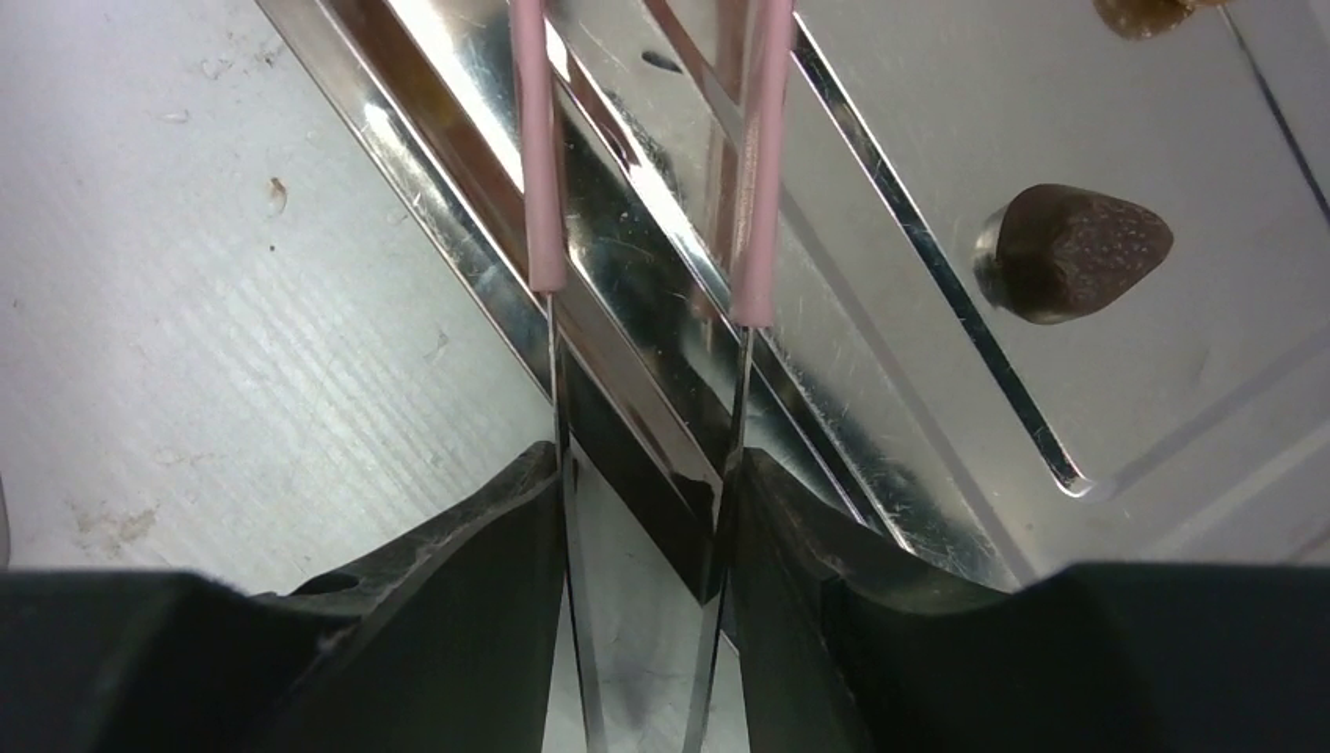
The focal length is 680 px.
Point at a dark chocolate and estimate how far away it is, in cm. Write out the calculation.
Pixel: (1079, 251)
Opposite edges: (1021, 193), (1110, 304)
Apparent span = √((1110 - 1021)² + (304 - 193)²) = 142 px
True span ≈ 3.1 cm
Depth = focal length × true span / apparent span = 680 × 3.1 / 142 = 14.8 cm
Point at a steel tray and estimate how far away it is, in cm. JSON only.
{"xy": [505, 308], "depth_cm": 14.5}
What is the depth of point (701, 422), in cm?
15.4
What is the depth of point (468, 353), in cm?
14.8
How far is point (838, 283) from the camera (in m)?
0.15
